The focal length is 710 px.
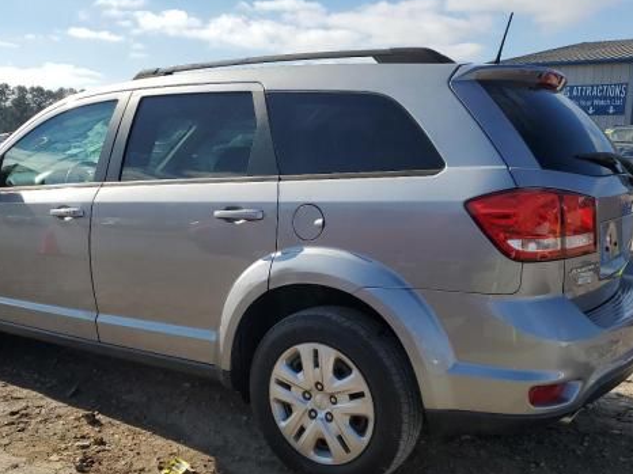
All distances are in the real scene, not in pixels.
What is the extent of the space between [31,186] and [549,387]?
3.11 m

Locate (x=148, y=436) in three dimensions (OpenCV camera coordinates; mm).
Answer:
(-887, 1056, 3690)

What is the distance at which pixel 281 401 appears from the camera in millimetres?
3144

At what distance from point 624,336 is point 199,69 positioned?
245cm

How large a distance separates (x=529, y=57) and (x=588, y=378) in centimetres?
2908

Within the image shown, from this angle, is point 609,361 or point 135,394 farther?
point 135,394

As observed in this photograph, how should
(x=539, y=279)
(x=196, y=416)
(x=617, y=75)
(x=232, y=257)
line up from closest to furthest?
(x=539, y=279) → (x=232, y=257) → (x=196, y=416) → (x=617, y=75)

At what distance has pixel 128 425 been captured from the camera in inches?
151

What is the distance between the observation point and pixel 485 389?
2.74m

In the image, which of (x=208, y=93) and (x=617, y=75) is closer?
(x=208, y=93)

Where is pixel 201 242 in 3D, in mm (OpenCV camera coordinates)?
(-544, 26, 3346)

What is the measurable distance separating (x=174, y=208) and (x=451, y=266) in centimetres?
142

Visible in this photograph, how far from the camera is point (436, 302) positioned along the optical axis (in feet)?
9.12

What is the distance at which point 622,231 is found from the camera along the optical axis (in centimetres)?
328

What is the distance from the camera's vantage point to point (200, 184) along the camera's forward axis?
3452mm

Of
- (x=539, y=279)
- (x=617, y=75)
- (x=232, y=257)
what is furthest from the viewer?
(x=617, y=75)

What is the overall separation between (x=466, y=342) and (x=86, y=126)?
2.57m

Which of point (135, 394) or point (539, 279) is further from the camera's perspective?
point (135, 394)

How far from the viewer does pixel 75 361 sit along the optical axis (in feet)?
15.6

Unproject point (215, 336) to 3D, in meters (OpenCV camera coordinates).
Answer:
(-0.49, 0.48, 3.39)

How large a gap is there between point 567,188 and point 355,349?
1031 millimetres

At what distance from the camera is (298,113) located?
3.29 m

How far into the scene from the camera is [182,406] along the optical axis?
4.04 metres
